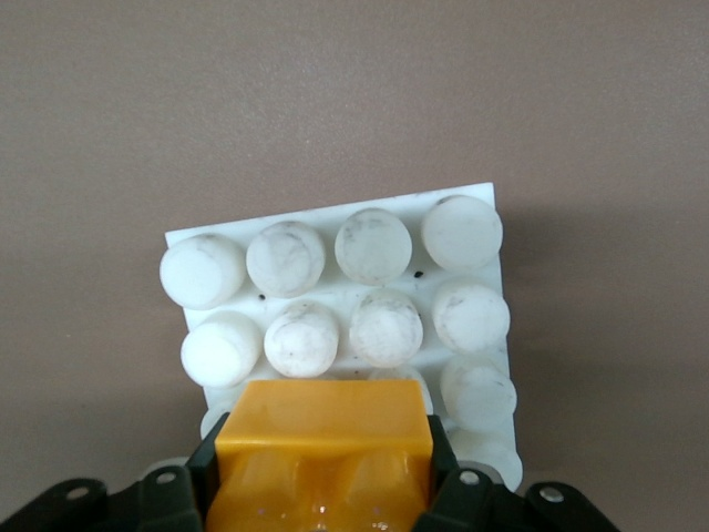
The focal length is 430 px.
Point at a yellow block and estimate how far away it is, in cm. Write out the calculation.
Pixel: (318, 454)
Edges: (217, 456), (430, 456)
Apparent span = 430 - 217 = 213 px
Physical span ≈ 6.1 cm
Distance = focal length × physical span / apparent span = 430 × 6.1 / 213 = 12.3 cm
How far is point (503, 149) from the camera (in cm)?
16.4
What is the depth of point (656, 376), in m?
0.184
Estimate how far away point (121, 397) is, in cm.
19.1
